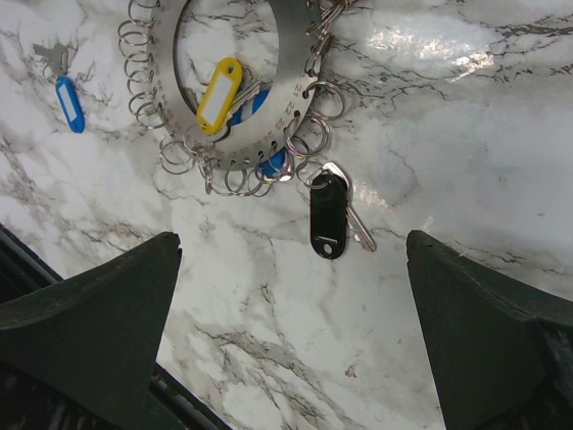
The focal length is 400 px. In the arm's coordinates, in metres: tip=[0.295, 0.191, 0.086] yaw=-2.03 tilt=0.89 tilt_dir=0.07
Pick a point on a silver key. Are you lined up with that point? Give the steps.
Silver key: at (364, 236)
Going straight down, the gripper lands at: (368, 207)
Error right in the picture ≈ -0.002 m
Error up in the picture ≈ -0.016 m
Picture right, in the arm's axes = (cos(yaw), sin(yaw)) = (cos(-2.03), sin(-2.03)) = (-0.443, -0.896)
Picture up, in the arm's axes = (-sin(yaw), cos(yaw)) = (0.896, -0.443)
Move = error right × picture right + error up × picture up = -0.002 × (-0.443, -0.896) + (-0.016) × (0.896, -0.443) = (-0.013, 0.009) m
Goal = tip + move = (0.295, 0.191) + (-0.013, 0.009) = (0.282, 0.200) m
Distance to move = √((-0.013)² + 0.009²) = 0.016 m
Lined up (within 0.02 m)? 0.016 < 0.02, so yes
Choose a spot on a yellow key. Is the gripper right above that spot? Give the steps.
Yellow key: at (228, 75)
Going straight down, the gripper lands at: (368, 207)
Error right in the picture ≈ -0.083 m
Error up in the picture ≈ 0.073 m
Picture right, in the arm's axes = (cos(yaw), sin(yaw)) = (cos(-2.03), sin(-2.03)) = (-0.443, -0.896)
Picture up, in the arm's axes = (-sin(yaw), cos(yaw)) = (0.896, -0.443)
Move = error right × picture right + error up × picture up = -0.083 × (-0.443, -0.896) + 0.073 × (0.896, -0.443) = (0.102, 0.042) m
Goal = tip + move = (0.295, 0.191) + (0.102, 0.042) = (0.397, 0.233) m
Distance to move = √(0.102² + 0.042²) = 0.110 m
Lined up (within 0.02 m)? 0.110 ≥ 0.02, so no
